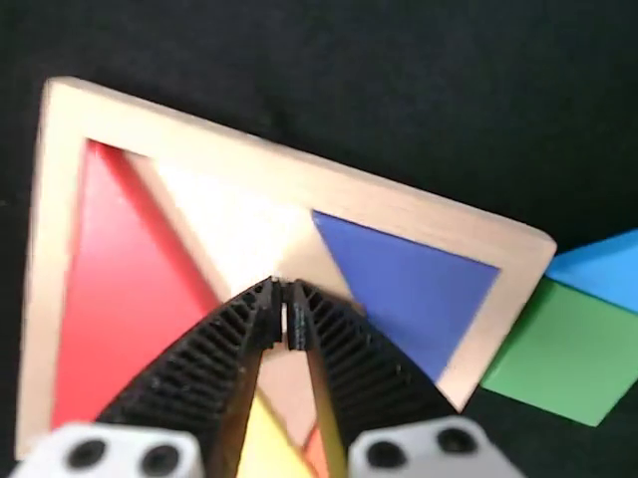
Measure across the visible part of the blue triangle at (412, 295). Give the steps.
Actual size ≈ 4.3 cm
Edge pixels: (328, 248), (468, 327)
Apparent size = sqrt((468 - 328)^2 + (327 - 248)^2) = 161 px
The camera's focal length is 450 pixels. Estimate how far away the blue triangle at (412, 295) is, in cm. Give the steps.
Depth = focal length * actual size / apparent size = 450 * 4.3 / 161 = 12.0 cm
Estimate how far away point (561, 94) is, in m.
0.101
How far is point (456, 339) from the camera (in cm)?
12.3
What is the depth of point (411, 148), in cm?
10.8
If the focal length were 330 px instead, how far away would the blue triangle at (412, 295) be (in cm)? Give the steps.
Depth = focal length * actual size / apparent size = 330 * 4.3 / 161 = 8.8 cm
